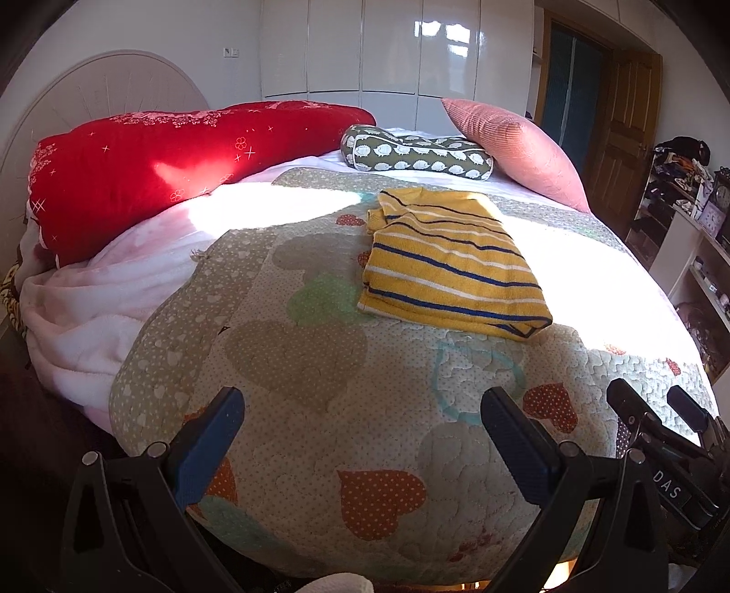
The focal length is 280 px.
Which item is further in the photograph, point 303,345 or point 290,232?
point 290,232

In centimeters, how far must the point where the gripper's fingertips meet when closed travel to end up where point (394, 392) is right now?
9.3

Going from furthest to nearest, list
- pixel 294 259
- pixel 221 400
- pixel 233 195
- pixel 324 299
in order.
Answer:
pixel 233 195 > pixel 294 259 > pixel 324 299 > pixel 221 400

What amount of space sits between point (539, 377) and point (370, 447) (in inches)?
6.70

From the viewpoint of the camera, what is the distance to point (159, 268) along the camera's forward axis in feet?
1.075

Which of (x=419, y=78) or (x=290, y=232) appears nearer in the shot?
(x=290, y=232)

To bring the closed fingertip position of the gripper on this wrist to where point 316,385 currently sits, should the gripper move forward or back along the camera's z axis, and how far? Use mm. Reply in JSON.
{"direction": "forward", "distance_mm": 80}

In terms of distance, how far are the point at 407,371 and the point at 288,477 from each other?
0.419 feet

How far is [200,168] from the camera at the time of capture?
1.565ft

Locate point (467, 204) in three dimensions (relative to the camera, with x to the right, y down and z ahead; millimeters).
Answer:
(147, -144, 356)

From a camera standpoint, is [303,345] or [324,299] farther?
[324,299]

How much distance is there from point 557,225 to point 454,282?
0.412m

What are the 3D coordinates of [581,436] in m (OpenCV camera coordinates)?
(0.189, 0.112, 0.168)

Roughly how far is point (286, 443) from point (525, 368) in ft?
0.715

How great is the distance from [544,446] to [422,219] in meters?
0.282

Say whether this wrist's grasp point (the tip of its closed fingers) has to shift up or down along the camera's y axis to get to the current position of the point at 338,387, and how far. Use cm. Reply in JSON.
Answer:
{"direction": "down", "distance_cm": 2.7}

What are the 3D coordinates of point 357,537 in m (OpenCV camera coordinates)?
(-0.003, 0.149, 0.136)

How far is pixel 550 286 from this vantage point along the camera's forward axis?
12.72 inches

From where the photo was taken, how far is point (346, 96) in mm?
1661

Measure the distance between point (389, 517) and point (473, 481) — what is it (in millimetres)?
64

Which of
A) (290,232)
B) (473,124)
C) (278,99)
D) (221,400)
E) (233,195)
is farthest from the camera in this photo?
(278,99)

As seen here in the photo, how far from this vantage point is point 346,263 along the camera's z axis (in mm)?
346

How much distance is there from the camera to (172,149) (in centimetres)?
40.5

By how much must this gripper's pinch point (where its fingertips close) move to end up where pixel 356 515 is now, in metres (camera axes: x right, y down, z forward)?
(-0.004, 0.100, 0.015)

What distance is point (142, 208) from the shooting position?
0.418 meters

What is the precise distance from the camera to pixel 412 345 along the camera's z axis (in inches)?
9.98

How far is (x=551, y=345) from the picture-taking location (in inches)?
9.88
